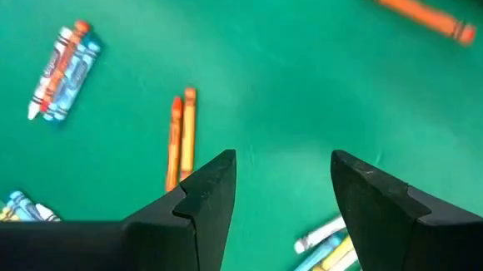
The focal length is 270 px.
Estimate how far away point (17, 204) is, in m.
0.26
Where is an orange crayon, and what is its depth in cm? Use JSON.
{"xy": [82, 27], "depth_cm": 22.8}
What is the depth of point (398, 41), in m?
0.19
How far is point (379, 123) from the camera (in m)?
0.20
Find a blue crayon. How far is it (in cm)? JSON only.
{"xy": [75, 76], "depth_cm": 23.3}
